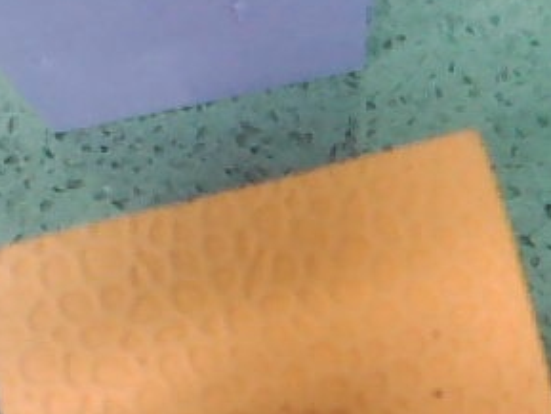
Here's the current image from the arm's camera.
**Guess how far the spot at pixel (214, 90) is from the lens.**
Approx. 16.9 cm

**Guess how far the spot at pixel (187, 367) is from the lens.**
Approx. 9.6 cm

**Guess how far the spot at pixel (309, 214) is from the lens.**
Approx. 10.2 cm

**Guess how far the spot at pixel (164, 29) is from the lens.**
Approx. 14.5 cm

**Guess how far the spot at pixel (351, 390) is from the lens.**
Approx. 9.6 cm

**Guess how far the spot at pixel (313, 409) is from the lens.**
Approx. 9.5 cm

